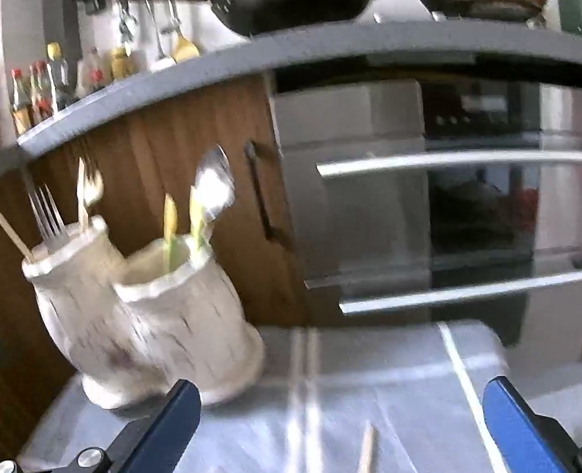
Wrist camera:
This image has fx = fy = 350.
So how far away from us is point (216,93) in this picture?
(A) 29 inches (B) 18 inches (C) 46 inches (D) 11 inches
B
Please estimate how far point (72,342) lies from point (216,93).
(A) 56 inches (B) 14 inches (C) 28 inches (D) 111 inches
B
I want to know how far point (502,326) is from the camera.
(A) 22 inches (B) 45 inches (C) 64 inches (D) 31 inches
A
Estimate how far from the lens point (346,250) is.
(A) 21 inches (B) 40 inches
A
